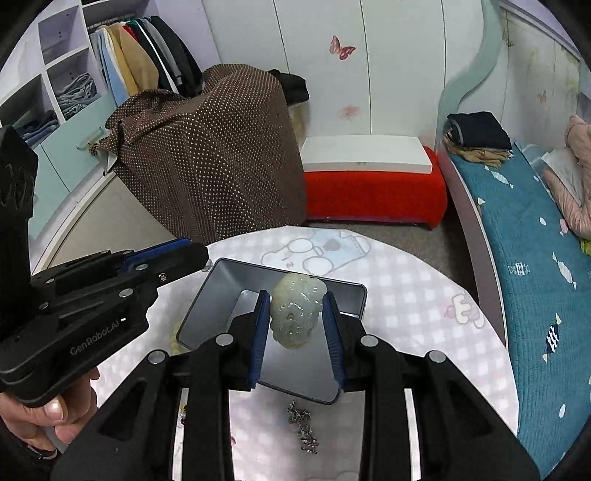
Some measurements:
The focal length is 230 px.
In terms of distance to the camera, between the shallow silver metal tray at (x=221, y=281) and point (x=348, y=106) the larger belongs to point (x=348, y=106).
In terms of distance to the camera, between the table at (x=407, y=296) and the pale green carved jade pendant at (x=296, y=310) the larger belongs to the table.
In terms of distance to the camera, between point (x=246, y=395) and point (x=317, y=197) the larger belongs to point (x=317, y=197).
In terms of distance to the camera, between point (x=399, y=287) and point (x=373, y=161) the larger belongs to point (x=373, y=161).
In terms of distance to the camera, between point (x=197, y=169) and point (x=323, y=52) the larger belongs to point (x=323, y=52).
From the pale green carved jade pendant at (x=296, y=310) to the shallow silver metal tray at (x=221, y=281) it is 124 millimetres.
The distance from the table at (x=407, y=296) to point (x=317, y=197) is 897 millimetres.
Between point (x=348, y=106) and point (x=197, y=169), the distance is 873 millimetres.
